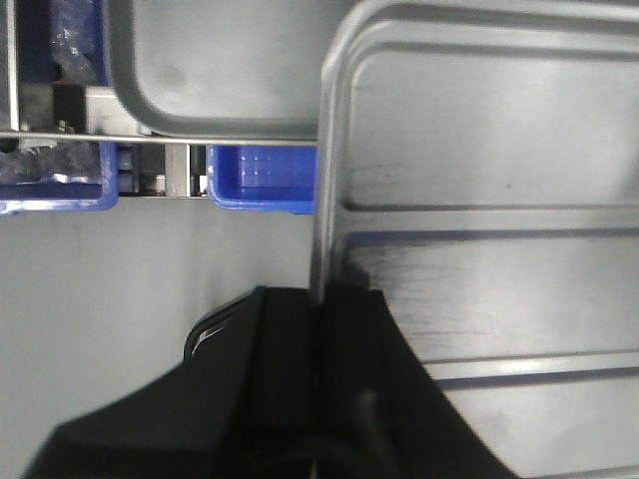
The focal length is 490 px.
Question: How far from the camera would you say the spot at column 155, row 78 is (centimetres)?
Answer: 25.2 cm

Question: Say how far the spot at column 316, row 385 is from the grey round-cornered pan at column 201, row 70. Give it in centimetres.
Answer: 20.7 cm

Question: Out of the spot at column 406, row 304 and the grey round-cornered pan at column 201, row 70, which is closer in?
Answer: the spot at column 406, row 304

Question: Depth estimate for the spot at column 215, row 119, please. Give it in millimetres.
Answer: 260 mm

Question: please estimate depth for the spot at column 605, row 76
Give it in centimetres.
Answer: 13.5 cm

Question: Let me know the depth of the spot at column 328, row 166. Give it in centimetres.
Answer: 12.2 cm

